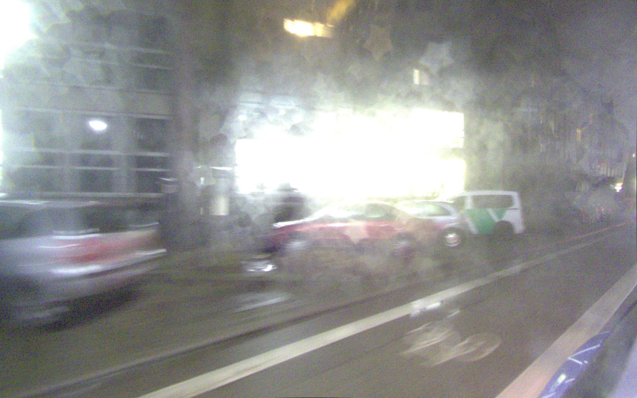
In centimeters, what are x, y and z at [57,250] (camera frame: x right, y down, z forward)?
(-287, 60, 368)

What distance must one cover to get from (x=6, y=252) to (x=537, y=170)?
38.7m

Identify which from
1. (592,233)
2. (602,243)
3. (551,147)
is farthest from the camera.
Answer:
(551,147)

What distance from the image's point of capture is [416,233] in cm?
794

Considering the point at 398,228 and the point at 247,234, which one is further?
the point at 247,234

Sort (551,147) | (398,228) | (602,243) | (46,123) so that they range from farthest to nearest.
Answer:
(551,147), (46,123), (602,243), (398,228)

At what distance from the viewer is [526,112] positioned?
3320cm

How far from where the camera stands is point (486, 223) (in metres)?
11.9

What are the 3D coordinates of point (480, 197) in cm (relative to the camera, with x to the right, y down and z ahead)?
(601, 7, 1193)

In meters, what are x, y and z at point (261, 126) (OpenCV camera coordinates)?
(-2.71, -3.37, 16.84)

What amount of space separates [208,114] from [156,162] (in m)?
6.79

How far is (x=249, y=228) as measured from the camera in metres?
12.1

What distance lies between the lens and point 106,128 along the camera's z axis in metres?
13.9

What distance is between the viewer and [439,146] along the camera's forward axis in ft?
83.4

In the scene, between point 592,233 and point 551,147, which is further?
point 551,147

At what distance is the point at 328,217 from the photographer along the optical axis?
8.03m

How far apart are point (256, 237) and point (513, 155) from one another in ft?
96.0

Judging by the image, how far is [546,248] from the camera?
997 centimetres

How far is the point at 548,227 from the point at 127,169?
56.2ft

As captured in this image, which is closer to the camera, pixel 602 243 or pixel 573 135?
pixel 602 243

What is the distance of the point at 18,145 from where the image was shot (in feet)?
37.2

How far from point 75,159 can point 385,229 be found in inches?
432

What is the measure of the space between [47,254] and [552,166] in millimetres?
39283
